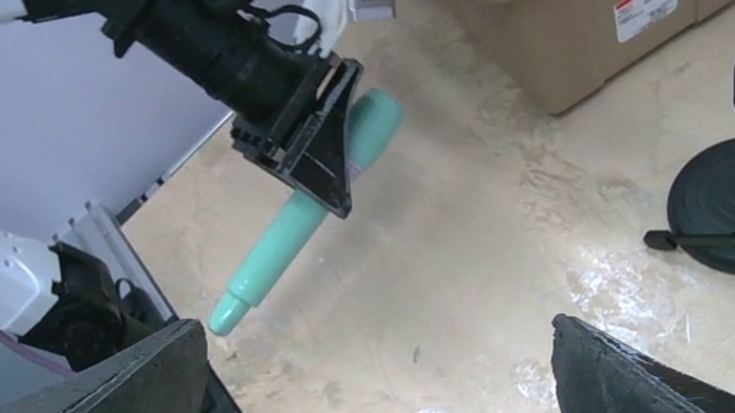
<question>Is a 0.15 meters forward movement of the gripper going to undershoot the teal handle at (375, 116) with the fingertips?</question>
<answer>yes</answer>
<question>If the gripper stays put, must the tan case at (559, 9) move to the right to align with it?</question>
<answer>no</answer>
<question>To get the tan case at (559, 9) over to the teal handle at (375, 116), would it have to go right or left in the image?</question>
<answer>left</answer>
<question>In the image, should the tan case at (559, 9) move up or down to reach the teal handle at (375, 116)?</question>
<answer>down</answer>
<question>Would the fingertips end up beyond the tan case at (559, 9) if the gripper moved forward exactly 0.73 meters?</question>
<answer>yes</answer>
